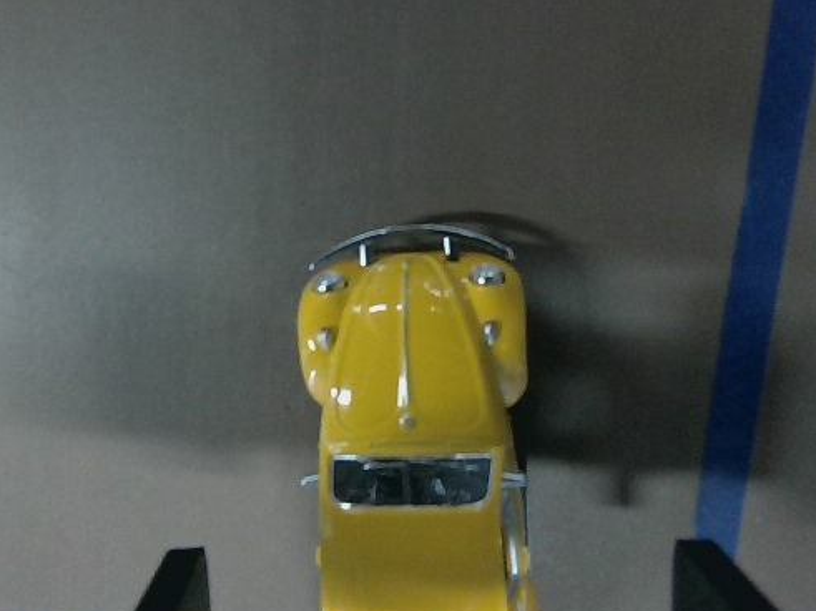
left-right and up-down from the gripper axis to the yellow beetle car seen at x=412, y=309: Left: 0.5 centimetres, up: 5.5 centimetres.
